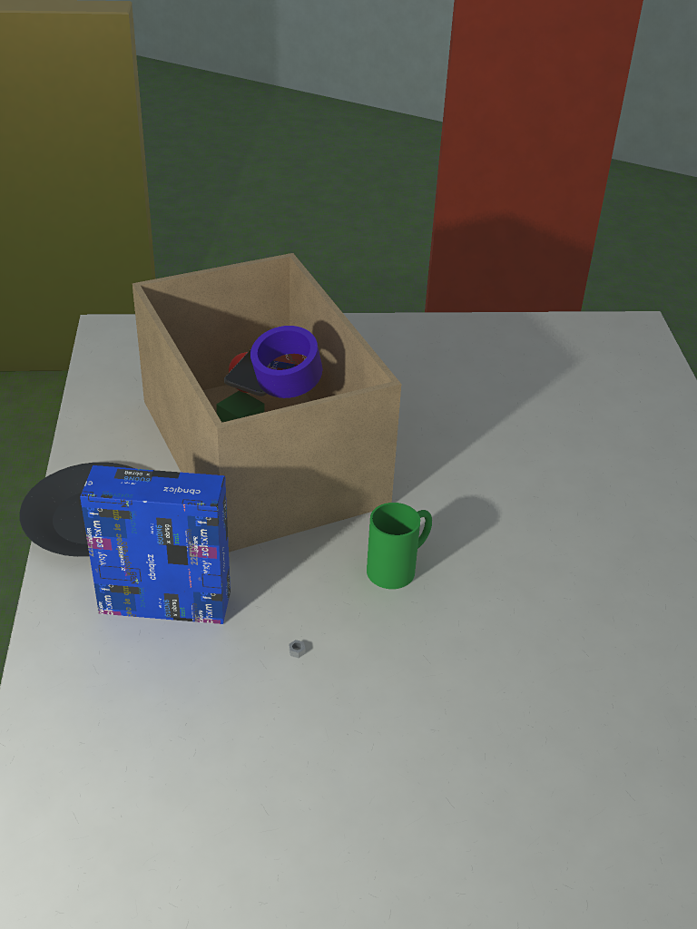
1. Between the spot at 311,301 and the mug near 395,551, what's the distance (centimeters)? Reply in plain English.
45 cm
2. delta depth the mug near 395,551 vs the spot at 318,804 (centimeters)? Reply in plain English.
Something like 21 cm.
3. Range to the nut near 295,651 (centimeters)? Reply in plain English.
It's 138 cm away.
